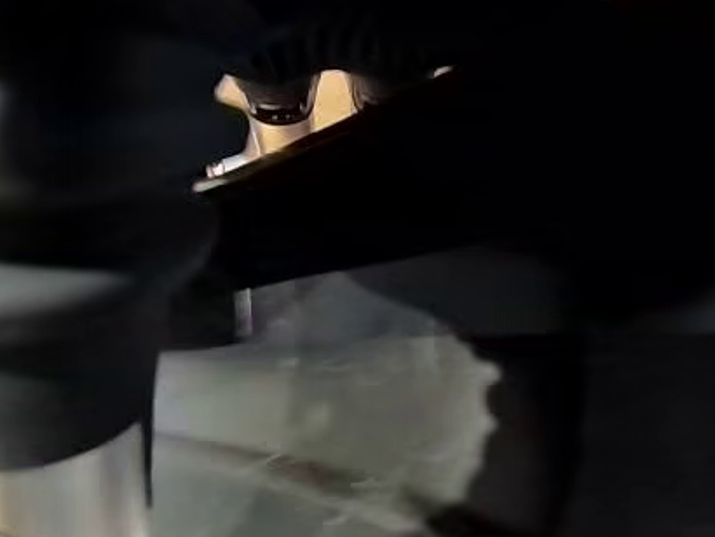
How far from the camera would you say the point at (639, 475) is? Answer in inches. 3.6 inches
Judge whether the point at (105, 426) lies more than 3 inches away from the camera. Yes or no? no
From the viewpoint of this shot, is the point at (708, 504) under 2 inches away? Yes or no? no
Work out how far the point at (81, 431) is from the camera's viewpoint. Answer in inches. 2.3 inches
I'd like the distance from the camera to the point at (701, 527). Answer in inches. 3.3 inches
